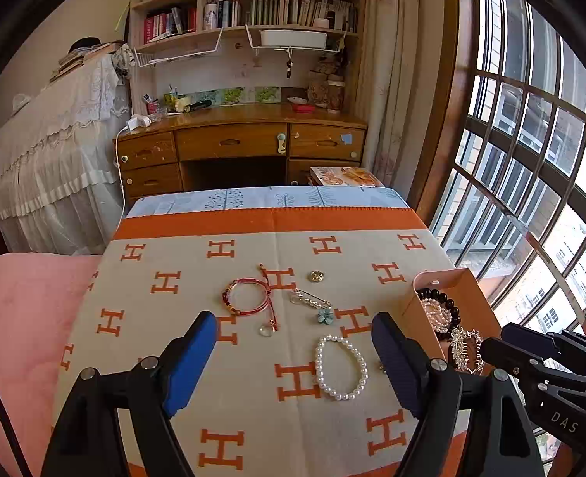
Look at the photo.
Between pixel (460,353) and the H-patterned blanket at (176,261), the more distant from the lens is the H-patterned blanket at (176,261).
The image puts pixel (160,258) at a depth of 14.1 inches.
Pixel (200,63) is at a depth of 42.3 inches.
